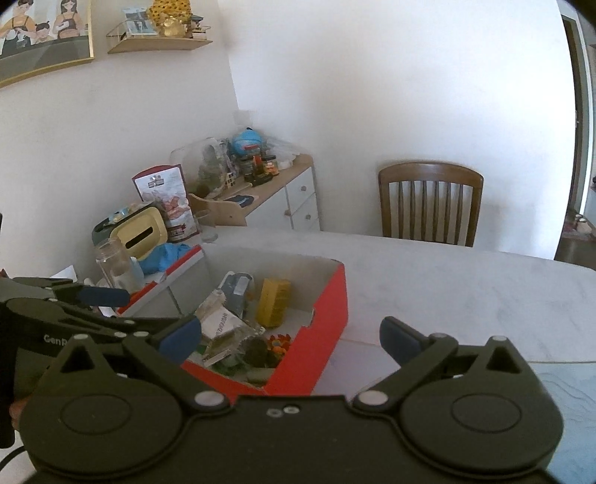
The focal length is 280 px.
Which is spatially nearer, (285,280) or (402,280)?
(285,280)

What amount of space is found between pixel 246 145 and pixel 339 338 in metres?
1.020

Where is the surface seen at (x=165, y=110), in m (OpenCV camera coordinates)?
(-0.469, -0.532, 0.844)

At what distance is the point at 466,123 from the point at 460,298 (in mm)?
861

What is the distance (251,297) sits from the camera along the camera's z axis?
1.506 ft

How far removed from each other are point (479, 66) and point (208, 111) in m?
1.150

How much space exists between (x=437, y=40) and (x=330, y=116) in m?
0.591

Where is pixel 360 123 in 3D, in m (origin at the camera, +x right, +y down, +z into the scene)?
(0.285, -0.552, 1.054)

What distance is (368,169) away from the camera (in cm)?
115.0

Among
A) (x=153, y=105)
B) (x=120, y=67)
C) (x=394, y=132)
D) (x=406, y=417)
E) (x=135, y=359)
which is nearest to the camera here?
(x=406, y=417)

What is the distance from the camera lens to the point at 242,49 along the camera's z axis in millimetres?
1037

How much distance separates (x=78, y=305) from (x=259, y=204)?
722mm

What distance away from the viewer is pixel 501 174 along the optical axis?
889 millimetres

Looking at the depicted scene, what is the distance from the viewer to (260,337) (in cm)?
33.8

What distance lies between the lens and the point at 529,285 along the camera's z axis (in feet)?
1.211

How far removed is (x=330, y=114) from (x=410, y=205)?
519mm

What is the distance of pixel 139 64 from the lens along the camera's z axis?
684 millimetres

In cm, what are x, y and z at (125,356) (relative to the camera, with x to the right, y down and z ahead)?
(-5.3, 3.2, 7.2)

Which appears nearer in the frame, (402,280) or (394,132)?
(402,280)

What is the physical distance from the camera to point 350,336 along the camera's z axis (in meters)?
0.386

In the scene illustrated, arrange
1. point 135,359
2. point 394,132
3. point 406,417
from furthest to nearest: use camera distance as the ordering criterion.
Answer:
point 394,132 > point 135,359 > point 406,417

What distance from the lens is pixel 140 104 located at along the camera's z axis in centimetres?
74.0

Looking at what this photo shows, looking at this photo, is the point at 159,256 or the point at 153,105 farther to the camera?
the point at 153,105
